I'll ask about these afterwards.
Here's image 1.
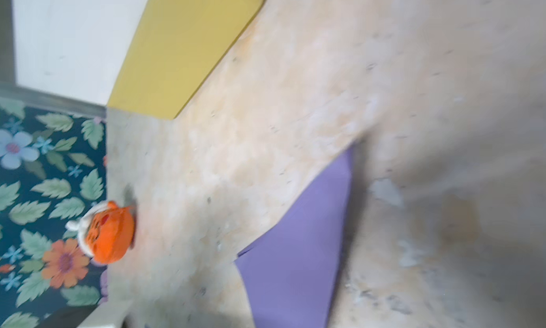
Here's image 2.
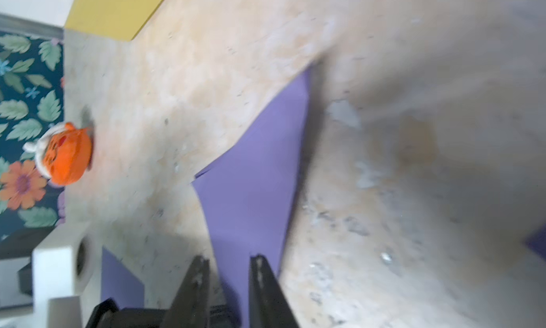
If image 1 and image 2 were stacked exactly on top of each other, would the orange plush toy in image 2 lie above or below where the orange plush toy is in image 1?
above
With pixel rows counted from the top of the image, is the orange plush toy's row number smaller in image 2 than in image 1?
yes
